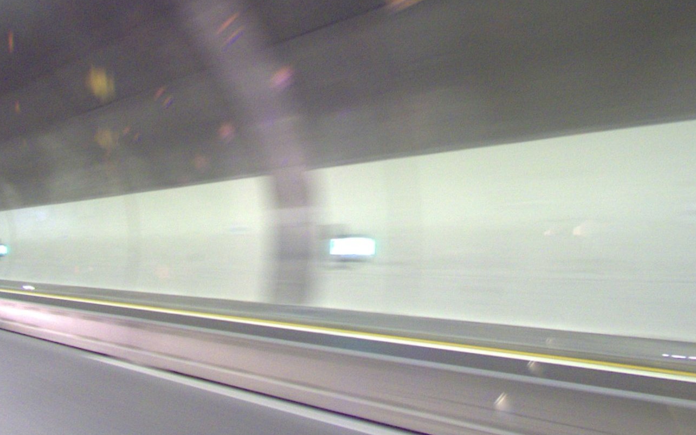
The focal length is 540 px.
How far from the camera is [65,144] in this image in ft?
56.1

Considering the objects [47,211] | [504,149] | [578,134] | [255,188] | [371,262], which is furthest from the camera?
[47,211]

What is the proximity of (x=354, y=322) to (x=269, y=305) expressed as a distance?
3.11m

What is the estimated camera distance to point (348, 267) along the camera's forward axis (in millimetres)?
11374

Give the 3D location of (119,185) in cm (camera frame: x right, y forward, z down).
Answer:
(-718, 1663, -98)

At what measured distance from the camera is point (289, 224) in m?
12.6

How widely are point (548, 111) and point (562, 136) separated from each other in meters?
0.45

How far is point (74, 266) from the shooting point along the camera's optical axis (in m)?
19.0

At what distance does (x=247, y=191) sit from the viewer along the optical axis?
1324 centimetres

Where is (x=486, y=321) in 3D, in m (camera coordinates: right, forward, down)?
(2.33, 9.23, 1.72)

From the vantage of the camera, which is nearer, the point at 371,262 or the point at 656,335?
the point at 656,335

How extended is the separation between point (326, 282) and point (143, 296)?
6.53 m

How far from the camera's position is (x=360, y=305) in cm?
1092

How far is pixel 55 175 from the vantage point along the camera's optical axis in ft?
61.7

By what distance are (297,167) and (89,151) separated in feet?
27.7

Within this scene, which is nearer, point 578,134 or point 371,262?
point 578,134

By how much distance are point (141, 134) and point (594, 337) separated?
12.1 m

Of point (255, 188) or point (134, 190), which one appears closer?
point (255, 188)

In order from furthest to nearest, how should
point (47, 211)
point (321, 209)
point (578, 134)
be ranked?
point (47, 211)
point (321, 209)
point (578, 134)

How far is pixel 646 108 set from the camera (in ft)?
26.0

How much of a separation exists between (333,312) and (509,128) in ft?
15.7

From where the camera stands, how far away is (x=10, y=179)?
69.1 ft

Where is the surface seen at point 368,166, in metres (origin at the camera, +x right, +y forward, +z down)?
(0.41, 10.97, -1.00)
